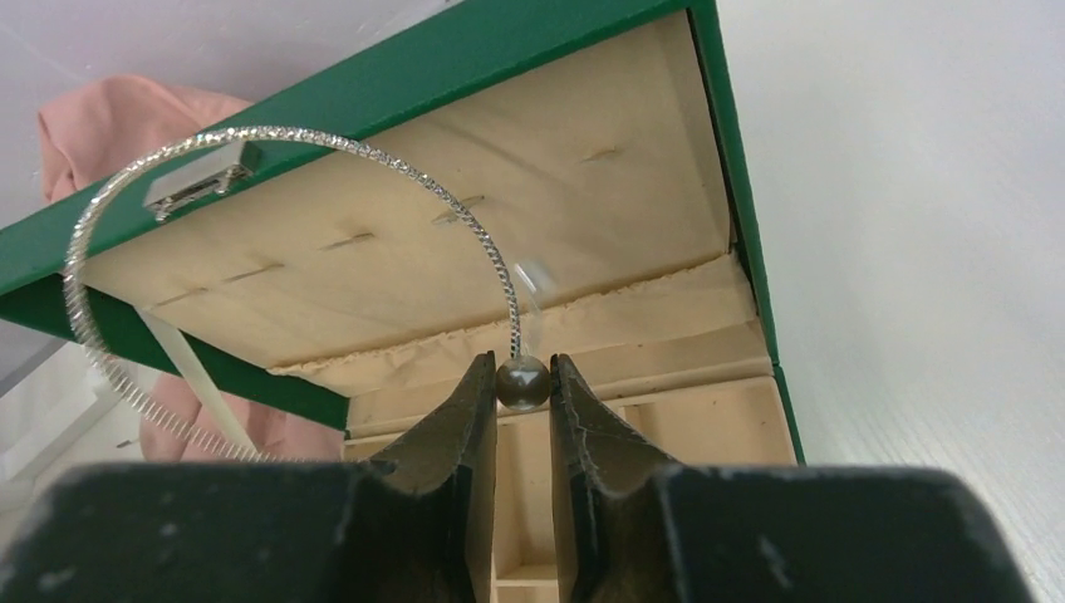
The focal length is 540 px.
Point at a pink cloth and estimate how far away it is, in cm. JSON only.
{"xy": [112, 119], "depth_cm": 31.1}
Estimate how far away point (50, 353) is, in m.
0.550
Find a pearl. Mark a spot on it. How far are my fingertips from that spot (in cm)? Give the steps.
Where the fingertips would meet: at (523, 364), depth ~ 15.0 cm
Pearl: at (523, 376), depth ~ 12.6 cm
Ahead = object depth - fingertip depth = 12.6 - 15.0 = -2.4 cm
Right of the fingertips ~ 0.0 cm
Down from the fingertips ~ 0.0 cm
Distance = sqrt(ahead**2 + right**2 + down**2) = sqrt((-2.4)**2 + 0.0**2 + 0.0**2) = 2.4 cm
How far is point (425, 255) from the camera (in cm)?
18.3
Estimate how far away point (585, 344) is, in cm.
23.1
